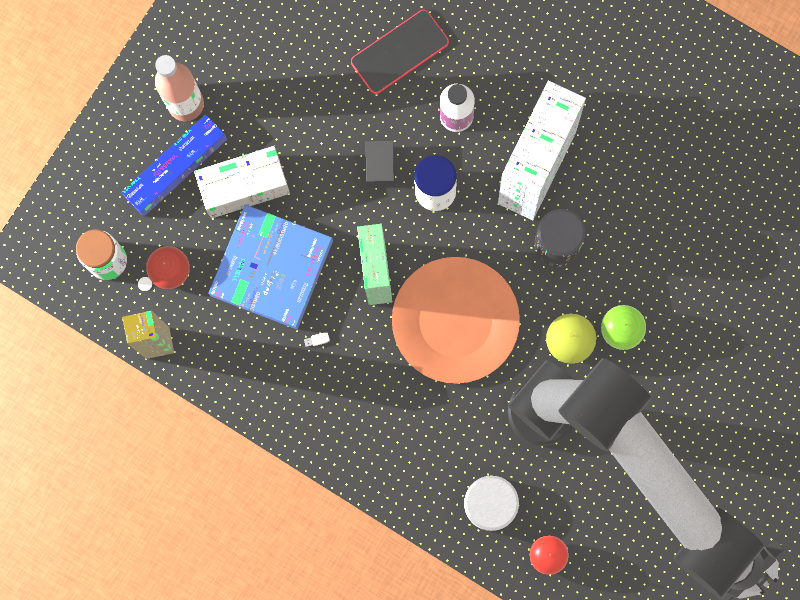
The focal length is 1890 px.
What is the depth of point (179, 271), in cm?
300.0
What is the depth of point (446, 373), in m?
3.008
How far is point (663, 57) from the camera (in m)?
3.092
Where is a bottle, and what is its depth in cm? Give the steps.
Position in the image: (456, 107)
Opposite edges: (440, 108), (473, 108)
Span in the image = 473 - 440 = 33 px
Actual span: about 5.2 cm
Depth = focal length * actual span / span in the image = 1890 * 5.2 / 33 = 297.8 cm
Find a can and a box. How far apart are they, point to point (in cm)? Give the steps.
Can: pixel (491, 503), depth: about 295.3 cm
Box: pixel (242, 182), depth: about 300.3 cm
Gap across the image: about 63.9 cm
Depth gap = 300.3 - 295.3 = 5.0 cm
Straight-line distance = sqrt(gap across the image^2 + depth gap^2) = sqrt(63.9^2 + 5.0^2) = 64.1 cm
